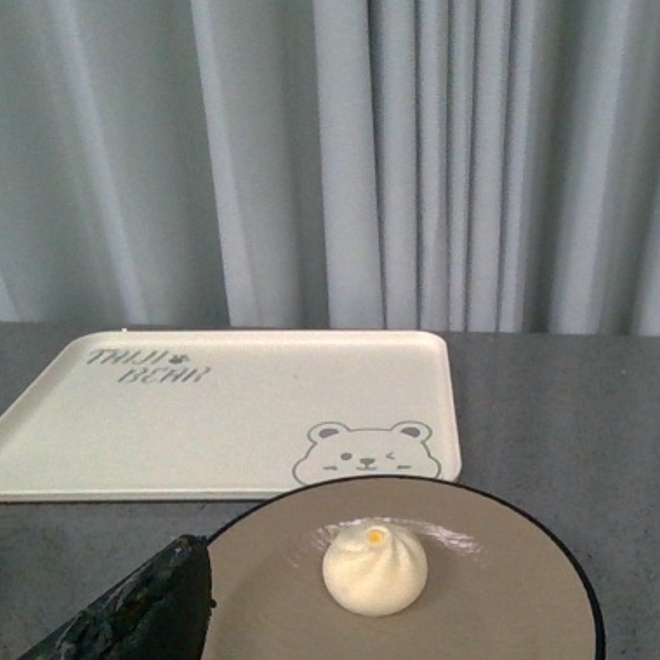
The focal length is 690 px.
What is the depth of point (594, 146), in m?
0.650
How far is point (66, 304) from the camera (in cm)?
78.8
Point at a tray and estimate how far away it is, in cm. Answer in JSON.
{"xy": [146, 415], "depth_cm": 59.8}
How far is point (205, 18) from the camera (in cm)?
58.5
